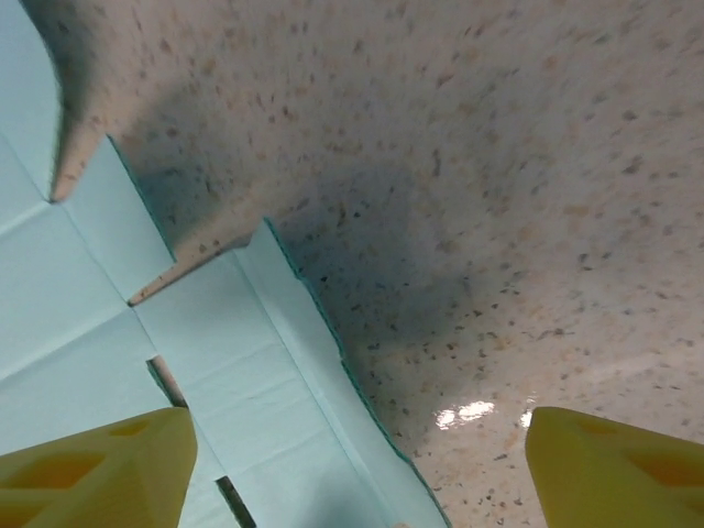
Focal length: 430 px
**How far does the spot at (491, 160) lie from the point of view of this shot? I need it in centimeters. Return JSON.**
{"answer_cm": 12.9}

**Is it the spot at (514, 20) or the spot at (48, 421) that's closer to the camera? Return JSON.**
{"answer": "spot at (514, 20)"}

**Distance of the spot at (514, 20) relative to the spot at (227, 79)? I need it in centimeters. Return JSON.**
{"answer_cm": 8.5}

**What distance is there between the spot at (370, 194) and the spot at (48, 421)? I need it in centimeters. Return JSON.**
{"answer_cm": 13.2}

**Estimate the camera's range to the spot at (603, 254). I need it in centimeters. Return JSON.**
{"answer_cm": 13.2}

